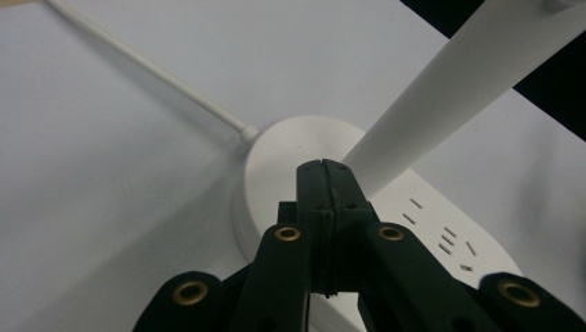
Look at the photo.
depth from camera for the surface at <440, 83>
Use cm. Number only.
9.0

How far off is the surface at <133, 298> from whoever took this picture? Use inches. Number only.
4.8

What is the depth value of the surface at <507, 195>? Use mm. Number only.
263

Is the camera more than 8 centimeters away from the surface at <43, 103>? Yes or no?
yes

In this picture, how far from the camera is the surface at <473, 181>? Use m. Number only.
0.255

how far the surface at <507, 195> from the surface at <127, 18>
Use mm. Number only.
335

